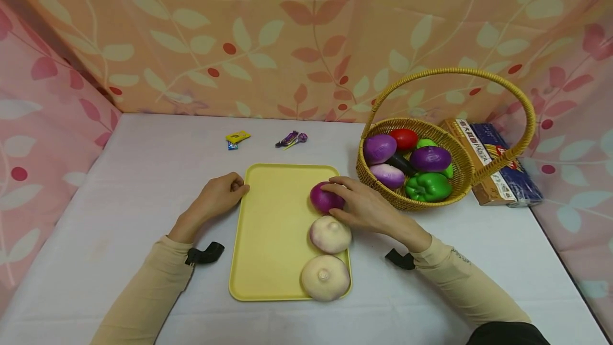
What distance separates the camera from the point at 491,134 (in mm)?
618

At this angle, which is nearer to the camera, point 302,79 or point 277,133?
point 302,79

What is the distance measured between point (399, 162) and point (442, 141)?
13.7 centimetres

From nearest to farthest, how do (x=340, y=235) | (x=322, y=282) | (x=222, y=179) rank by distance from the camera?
(x=322, y=282) → (x=340, y=235) → (x=222, y=179)

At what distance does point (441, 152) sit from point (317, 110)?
31.5cm

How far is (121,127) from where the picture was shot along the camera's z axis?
0.550 m

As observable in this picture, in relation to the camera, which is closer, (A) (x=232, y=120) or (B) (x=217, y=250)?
(B) (x=217, y=250)

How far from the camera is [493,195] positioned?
515mm

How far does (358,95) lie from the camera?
21.83 inches

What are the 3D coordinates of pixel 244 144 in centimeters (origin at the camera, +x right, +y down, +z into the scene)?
(-15.9, -7.8, 56.3)

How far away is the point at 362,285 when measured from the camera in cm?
41.2

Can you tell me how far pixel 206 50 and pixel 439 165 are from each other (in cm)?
54.1

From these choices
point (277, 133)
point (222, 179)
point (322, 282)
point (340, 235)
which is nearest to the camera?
point (322, 282)

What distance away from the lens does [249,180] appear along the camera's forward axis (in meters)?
0.499

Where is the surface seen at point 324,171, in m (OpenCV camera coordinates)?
(0.038, -0.002, 0.522)

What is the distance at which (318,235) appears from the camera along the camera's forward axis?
0.403 m

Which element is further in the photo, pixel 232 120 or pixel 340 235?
pixel 232 120

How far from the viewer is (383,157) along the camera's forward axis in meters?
0.466

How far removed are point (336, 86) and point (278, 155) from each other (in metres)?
0.226

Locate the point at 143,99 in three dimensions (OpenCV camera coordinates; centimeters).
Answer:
(-39.7, -19.6, 54.3)

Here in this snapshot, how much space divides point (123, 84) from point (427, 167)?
0.701 meters

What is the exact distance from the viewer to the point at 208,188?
42.3cm

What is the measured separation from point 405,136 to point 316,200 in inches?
11.42
